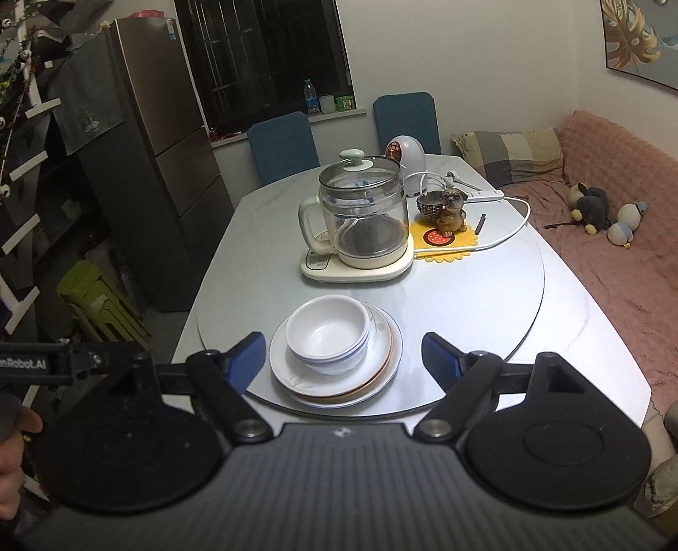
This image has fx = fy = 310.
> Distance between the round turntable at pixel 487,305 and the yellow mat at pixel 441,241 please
Approximately 206 mm.
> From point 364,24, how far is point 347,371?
Looks like 1730 mm.
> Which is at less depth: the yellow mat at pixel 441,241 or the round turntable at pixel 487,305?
That would be the round turntable.
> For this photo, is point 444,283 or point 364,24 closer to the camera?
Point 444,283 is nearer.
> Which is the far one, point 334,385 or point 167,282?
Probably point 167,282.
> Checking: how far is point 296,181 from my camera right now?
About 1167 mm.
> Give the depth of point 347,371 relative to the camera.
About 424 mm.
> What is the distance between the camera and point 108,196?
Somewhere near 1338 mm.
